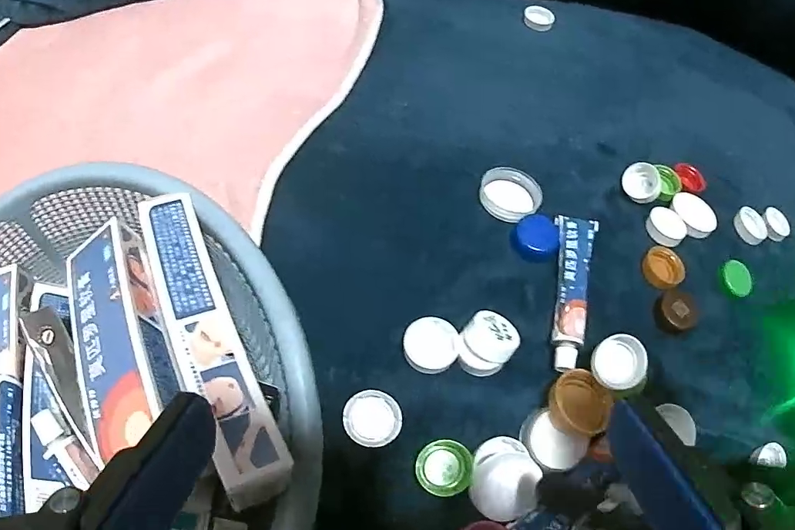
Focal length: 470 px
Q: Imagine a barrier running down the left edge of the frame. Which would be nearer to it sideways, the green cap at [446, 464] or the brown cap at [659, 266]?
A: the green cap
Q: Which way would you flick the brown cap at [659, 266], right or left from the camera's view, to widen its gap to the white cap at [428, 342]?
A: right
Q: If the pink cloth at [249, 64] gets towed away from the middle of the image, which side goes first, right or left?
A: left
